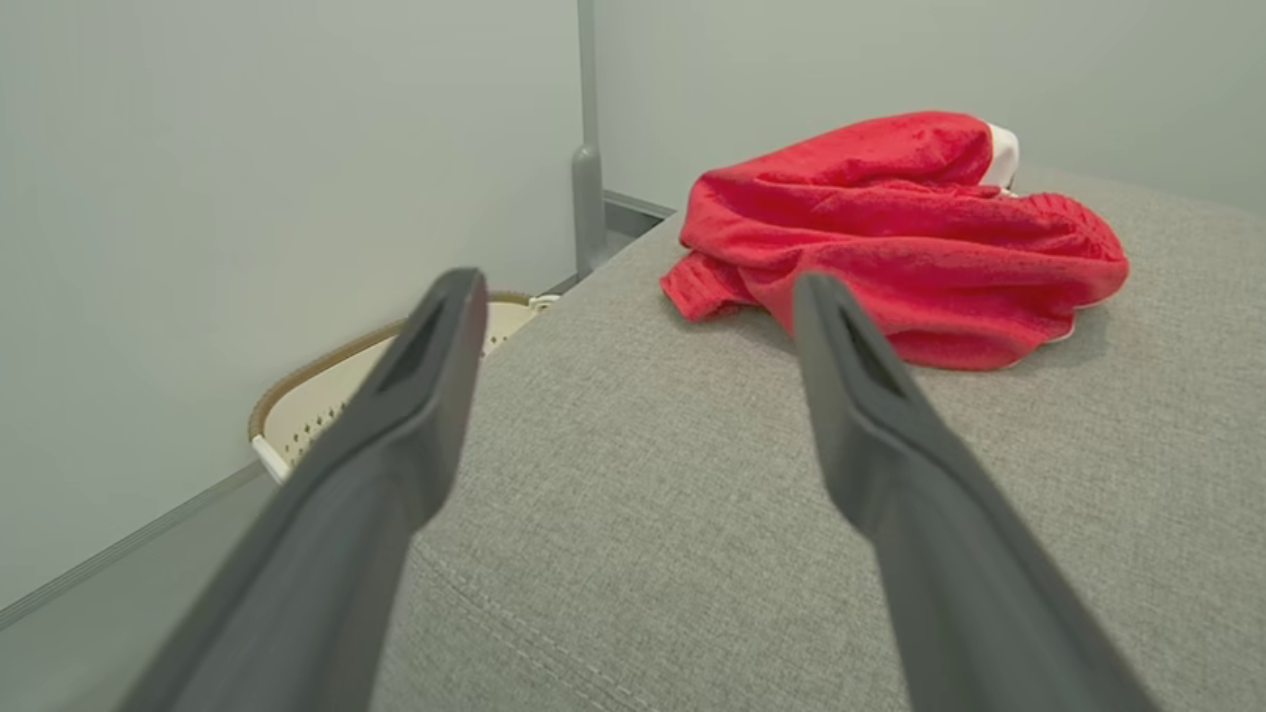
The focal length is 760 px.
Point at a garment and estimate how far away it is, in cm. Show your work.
Pixel: (897, 235)
Opposite edges: (693, 190), (1127, 276)
Span in pixels = √((1127 − 693)² + (276 − 190)²) = 442 px
Physical span ≈ 19.9 cm
Distance from the camera = focal length × physical span / span in pixels = 760 × 19.9 / 442 = 34.2 cm
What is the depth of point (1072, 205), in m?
0.327
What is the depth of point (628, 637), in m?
0.256
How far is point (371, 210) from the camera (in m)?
0.709
